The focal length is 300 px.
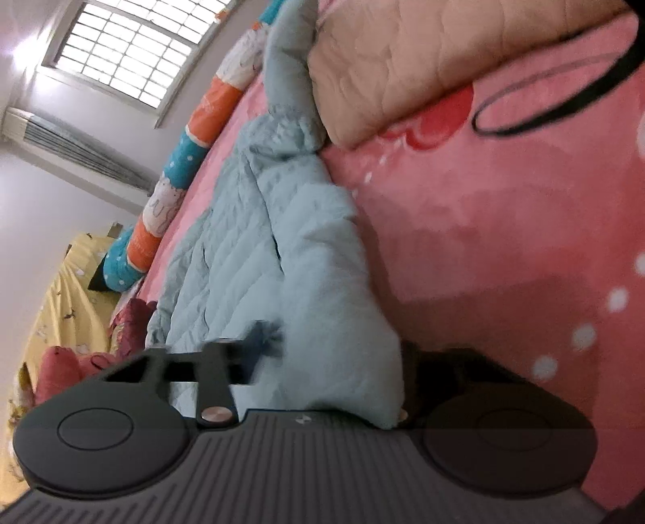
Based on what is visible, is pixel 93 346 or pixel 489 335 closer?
pixel 489 335

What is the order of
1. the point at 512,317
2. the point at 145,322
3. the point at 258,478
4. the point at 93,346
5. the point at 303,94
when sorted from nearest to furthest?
the point at 258,478 < the point at 512,317 < the point at 303,94 < the point at 145,322 < the point at 93,346

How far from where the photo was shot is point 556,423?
0.147 ft

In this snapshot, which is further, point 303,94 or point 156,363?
point 303,94

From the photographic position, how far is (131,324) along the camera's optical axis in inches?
19.58

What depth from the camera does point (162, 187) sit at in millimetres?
1027

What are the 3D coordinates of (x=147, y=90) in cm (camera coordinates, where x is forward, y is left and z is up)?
(184.4, 139.0, 145.9)

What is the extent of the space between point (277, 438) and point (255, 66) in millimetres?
1032

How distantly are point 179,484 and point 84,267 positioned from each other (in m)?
1.93

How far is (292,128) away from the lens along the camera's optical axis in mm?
223

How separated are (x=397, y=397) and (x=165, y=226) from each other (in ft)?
4.00

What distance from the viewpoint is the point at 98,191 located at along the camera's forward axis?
2042 mm

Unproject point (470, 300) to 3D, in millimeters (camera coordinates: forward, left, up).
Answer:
(103, -57, -11)

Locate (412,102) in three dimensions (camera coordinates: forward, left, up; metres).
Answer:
(0.153, -0.056, 0.099)

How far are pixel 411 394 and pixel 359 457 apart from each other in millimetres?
23

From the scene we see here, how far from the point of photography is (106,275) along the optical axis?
3.992ft

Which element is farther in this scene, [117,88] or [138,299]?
[117,88]

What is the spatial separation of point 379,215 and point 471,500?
141mm

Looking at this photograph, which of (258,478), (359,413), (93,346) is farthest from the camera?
(93,346)

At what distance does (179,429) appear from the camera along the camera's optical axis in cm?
5.1

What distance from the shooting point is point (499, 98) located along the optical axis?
0.360 feet

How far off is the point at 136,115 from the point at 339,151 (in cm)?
249.8

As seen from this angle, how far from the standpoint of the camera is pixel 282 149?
0.23 meters
